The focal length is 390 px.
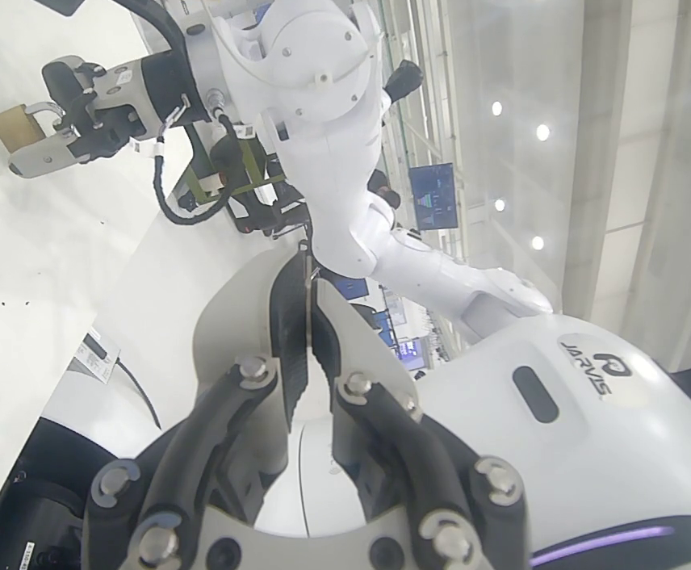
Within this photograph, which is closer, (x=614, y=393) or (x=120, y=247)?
(x=614, y=393)

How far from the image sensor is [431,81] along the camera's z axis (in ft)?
16.479

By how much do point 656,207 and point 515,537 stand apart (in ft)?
16.251

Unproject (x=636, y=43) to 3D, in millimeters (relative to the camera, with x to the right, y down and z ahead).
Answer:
(2451, -2027, 3208)

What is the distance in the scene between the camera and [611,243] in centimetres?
434.1

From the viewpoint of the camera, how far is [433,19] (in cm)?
481.7

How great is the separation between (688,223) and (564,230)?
1326 millimetres

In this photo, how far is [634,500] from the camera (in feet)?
1.045

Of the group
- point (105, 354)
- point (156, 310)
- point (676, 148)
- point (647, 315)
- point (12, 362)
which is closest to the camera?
point (12, 362)

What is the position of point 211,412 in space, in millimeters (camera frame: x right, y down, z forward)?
(-29, 28, 81)

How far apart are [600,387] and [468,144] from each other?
5529 millimetres

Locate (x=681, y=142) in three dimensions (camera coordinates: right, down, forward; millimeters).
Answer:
(2961, -1251, 3401)

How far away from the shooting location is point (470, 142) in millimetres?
5301

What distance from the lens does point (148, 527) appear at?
58 mm

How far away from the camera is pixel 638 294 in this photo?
441.6 centimetres

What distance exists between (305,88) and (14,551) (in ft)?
2.496

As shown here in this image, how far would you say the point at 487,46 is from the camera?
4.651m

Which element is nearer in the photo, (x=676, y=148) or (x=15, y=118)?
(x=15, y=118)

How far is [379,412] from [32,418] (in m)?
0.313

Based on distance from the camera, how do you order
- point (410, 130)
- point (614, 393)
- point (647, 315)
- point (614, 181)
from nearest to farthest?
point (614, 393), point (614, 181), point (647, 315), point (410, 130)

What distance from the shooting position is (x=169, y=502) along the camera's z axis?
6.3cm

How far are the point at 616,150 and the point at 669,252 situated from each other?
1139 millimetres

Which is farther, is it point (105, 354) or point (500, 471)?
point (105, 354)
